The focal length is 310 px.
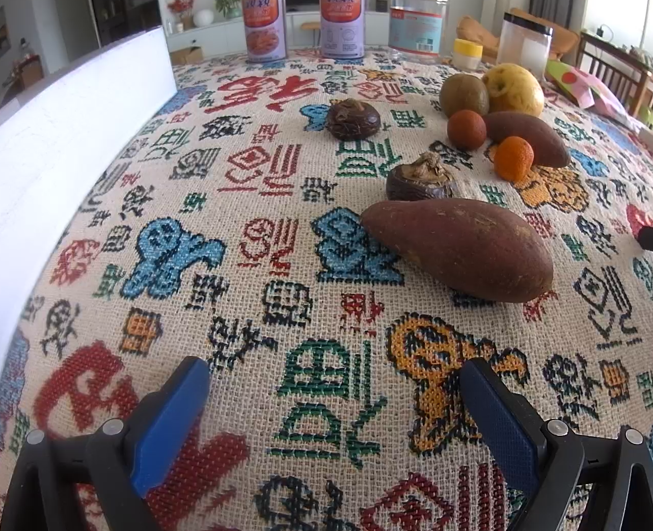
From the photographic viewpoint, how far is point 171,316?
0.130 meters

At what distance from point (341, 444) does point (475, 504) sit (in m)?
0.055

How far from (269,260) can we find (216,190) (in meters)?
0.072

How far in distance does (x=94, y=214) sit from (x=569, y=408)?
11.85 inches

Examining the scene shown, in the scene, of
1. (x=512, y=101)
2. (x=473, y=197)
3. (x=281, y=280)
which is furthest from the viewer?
(x=512, y=101)

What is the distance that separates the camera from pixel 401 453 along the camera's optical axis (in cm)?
9.2

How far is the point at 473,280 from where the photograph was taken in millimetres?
117

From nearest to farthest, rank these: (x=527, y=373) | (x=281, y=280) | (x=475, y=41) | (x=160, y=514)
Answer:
1. (x=160, y=514)
2. (x=527, y=373)
3. (x=281, y=280)
4. (x=475, y=41)

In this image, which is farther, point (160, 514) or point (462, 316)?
point (462, 316)

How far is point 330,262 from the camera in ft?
0.480

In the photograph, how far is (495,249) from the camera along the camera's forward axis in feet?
0.356

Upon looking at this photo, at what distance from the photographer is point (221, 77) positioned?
13.83 inches

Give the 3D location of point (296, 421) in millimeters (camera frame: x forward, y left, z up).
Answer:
(101, 11, -55)

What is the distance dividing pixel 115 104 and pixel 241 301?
24.3cm

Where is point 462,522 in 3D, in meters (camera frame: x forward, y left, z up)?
(0.073, -0.046, -0.087)

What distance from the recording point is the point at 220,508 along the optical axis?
0.079 m

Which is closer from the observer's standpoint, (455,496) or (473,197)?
(455,496)

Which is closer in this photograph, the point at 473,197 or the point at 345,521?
the point at 345,521

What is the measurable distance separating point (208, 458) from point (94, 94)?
277 mm

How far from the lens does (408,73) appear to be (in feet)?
1.123

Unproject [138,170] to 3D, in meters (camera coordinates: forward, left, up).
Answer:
(0.212, 0.150, 0.076)

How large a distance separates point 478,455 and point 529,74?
305mm

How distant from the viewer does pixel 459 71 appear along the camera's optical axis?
37.2 centimetres
